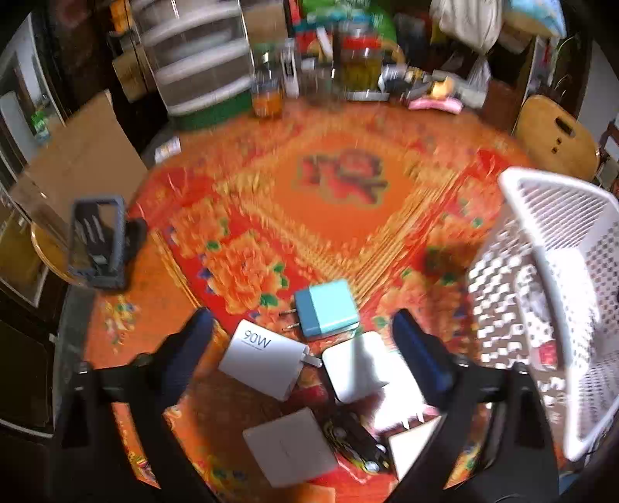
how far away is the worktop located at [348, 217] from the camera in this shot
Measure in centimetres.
27.7cm.
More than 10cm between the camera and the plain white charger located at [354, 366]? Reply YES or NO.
YES.
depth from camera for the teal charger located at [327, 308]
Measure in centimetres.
18.7cm.
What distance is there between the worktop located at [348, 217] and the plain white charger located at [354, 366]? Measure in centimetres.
17.3cm.
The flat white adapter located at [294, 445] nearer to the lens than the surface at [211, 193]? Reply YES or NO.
YES.
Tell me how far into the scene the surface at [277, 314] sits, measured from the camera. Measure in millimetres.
221mm.
